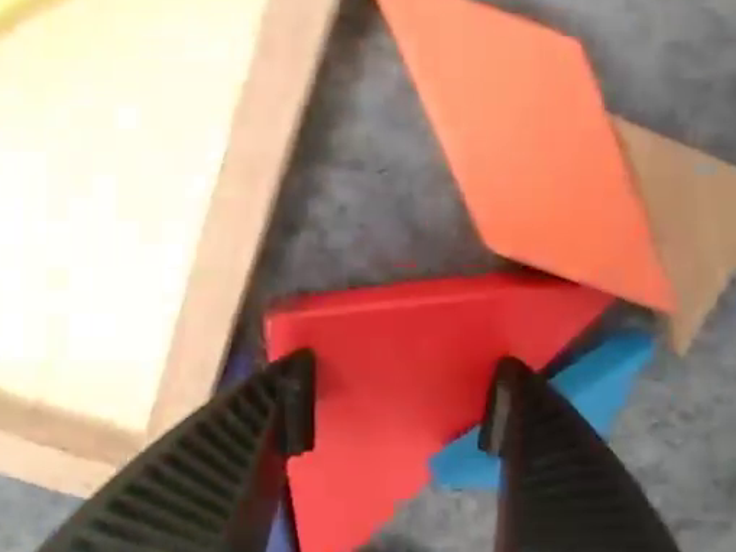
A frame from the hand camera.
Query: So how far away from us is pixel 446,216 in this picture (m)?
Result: Around 0.119 meters
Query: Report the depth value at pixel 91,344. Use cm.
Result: Around 12.3 centimeters
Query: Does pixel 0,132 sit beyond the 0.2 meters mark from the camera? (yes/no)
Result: No
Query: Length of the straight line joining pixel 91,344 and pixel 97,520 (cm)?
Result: Around 4.9 centimeters
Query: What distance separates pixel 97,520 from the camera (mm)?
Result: Around 81 millimeters
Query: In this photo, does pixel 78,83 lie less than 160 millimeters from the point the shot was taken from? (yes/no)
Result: Yes
